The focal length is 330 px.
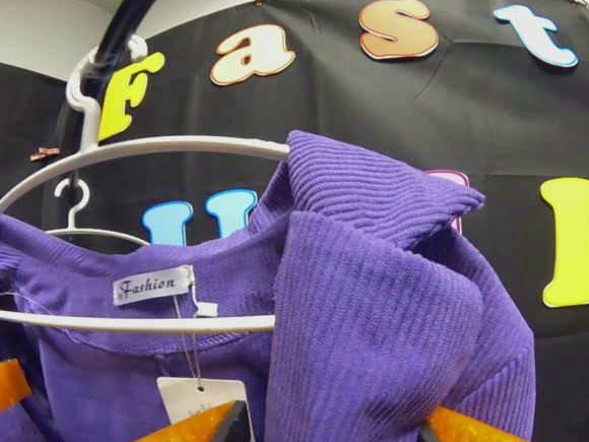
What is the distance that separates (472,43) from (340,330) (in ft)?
2.718

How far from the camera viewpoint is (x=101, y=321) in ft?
0.455

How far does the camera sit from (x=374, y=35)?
26.00 inches

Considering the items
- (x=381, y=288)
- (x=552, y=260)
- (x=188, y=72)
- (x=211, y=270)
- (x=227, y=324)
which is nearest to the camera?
(x=381, y=288)

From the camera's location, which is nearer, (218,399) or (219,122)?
(218,399)

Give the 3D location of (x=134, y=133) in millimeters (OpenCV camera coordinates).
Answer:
(-456, -292, 818)

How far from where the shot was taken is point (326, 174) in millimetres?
110

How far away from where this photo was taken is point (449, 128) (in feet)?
1.893

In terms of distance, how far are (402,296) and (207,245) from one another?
0.116 metres

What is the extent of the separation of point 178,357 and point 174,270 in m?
0.051

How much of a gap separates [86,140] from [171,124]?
720 millimetres

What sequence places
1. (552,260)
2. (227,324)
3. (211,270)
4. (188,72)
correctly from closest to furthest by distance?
(227,324)
(211,270)
(552,260)
(188,72)

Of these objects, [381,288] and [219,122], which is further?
[219,122]

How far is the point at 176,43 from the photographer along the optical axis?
84.3 cm

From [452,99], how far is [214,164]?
0.550 meters

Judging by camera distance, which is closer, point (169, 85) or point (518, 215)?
point (518, 215)

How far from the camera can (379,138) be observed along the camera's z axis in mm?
621

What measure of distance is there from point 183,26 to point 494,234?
1.117m

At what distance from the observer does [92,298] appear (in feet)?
0.525

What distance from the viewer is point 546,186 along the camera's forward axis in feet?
1.593

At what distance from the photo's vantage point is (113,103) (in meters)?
0.870

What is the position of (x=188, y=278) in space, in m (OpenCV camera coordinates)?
(-0.054, 0.032, 0.156)

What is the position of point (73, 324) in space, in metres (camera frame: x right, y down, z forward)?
(-0.121, 0.058, 0.137)
